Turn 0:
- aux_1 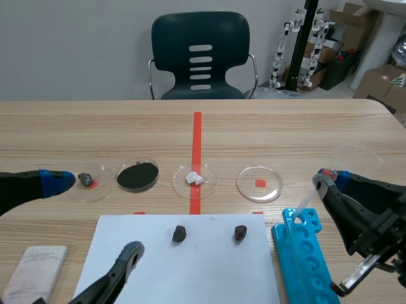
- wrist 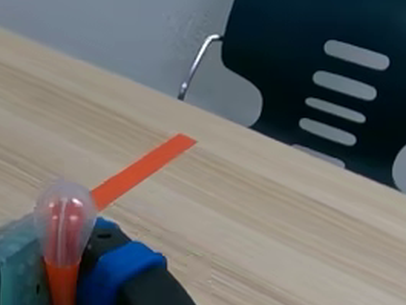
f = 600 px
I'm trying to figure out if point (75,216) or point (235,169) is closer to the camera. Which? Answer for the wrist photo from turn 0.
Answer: point (75,216)
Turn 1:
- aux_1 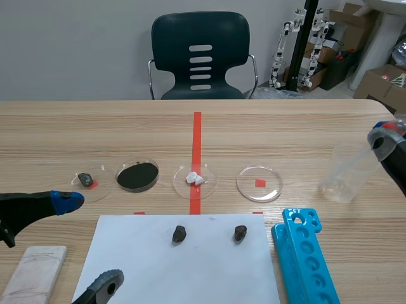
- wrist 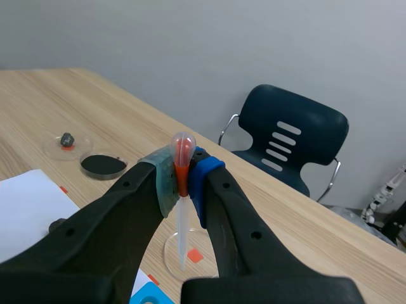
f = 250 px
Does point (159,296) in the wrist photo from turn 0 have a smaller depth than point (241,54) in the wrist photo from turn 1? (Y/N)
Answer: Y
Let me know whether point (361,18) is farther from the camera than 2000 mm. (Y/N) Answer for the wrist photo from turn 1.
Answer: N
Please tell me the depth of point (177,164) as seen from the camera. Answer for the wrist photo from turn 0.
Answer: 506 mm
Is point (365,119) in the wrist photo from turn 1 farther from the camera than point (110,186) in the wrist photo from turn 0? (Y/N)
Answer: Y
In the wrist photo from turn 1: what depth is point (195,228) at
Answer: 412 mm
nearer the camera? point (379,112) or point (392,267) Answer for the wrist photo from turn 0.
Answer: point (392,267)
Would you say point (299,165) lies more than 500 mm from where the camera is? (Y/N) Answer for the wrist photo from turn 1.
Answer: Y
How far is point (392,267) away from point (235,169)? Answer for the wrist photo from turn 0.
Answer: 149 mm
